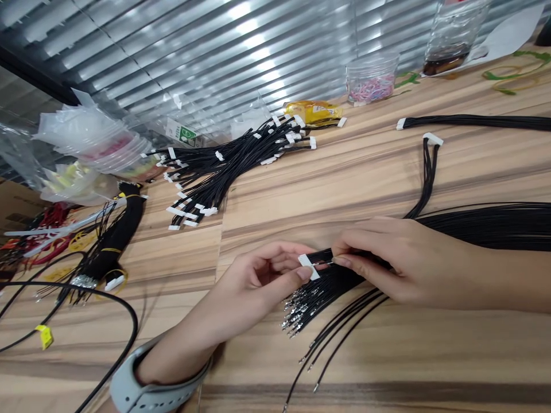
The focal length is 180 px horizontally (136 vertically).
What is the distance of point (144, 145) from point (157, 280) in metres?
0.372

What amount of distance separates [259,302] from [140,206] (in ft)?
1.283

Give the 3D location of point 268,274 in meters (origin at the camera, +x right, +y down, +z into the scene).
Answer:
(-0.005, 0.092, 0.187)

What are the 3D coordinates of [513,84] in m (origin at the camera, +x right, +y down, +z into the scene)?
(0.333, -0.226, 0.217)

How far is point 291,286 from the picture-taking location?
0.463 ft

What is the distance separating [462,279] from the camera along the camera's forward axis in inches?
3.75

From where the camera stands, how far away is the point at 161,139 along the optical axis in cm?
52.4

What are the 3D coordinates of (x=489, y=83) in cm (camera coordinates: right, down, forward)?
(31.9, -24.4, 23.4)

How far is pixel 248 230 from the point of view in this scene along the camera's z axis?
252mm

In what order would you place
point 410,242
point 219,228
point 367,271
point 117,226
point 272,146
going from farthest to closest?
1. point 117,226
2. point 272,146
3. point 219,228
4. point 367,271
5. point 410,242

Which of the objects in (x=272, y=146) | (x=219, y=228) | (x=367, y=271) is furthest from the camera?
(x=272, y=146)

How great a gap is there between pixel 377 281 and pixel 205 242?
22.7cm

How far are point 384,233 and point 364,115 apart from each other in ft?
1.028

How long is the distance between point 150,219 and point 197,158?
0.184m

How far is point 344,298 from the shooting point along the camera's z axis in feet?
0.511

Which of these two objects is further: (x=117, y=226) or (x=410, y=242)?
(x=117, y=226)

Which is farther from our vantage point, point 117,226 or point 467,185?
point 117,226

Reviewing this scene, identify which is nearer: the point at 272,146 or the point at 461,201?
the point at 461,201

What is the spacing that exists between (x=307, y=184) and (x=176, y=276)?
0.242m

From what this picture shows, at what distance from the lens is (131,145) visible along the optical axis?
40.2 centimetres

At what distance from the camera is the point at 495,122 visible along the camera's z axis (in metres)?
0.196

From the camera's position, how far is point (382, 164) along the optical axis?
0.226 metres

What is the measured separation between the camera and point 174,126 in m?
0.399
